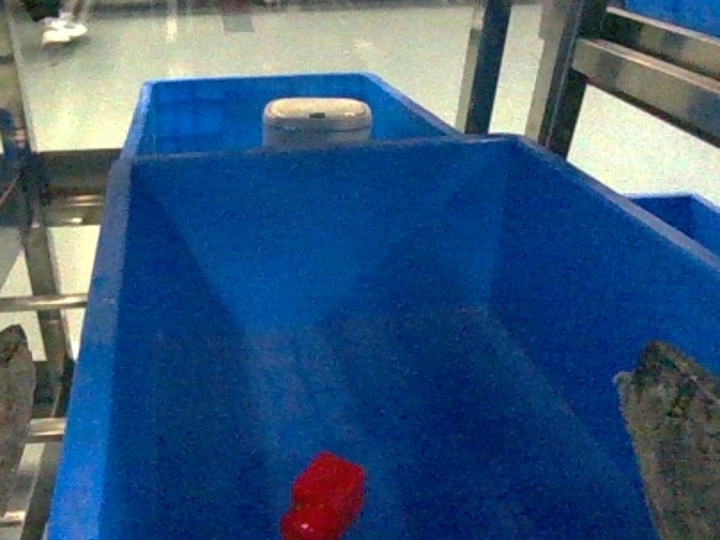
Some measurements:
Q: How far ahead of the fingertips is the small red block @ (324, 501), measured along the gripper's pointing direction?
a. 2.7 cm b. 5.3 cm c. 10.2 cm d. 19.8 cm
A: d. 19.8 cm
